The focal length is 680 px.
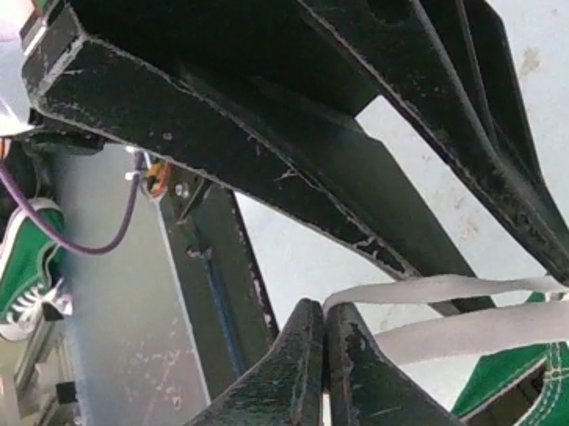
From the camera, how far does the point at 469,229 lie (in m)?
0.336

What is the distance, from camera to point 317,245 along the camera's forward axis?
0.448 metres

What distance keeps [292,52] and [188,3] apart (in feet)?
0.098

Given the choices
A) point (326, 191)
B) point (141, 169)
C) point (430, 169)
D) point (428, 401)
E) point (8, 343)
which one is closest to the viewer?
point (428, 401)

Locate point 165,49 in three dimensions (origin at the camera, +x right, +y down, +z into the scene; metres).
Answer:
(-0.025, -0.035, 0.148)

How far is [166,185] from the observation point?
64.0cm

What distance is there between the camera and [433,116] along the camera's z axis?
0.453 ft

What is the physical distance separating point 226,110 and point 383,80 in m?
0.034

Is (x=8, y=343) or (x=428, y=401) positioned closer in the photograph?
(x=428, y=401)

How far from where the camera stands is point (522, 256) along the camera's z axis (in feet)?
1.006

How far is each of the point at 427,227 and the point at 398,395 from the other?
93 mm

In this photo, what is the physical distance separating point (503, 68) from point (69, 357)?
0.877m

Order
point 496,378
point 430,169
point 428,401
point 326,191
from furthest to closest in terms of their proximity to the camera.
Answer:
point 430,169
point 496,378
point 326,191
point 428,401

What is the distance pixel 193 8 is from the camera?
0.144 meters

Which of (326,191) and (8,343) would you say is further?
(8,343)

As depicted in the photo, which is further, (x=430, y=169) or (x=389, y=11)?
(x=430, y=169)

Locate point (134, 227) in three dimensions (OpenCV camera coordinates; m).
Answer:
(-0.157, 0.016, 0.726)

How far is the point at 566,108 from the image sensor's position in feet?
0.943

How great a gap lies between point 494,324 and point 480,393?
0.351ft

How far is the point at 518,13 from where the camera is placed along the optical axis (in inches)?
12.17

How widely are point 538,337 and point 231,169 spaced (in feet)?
0.301

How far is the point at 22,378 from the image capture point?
110.9 centimetres

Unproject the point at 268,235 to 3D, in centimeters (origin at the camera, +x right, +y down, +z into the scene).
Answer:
(-1.0, 1.7, 50.0)
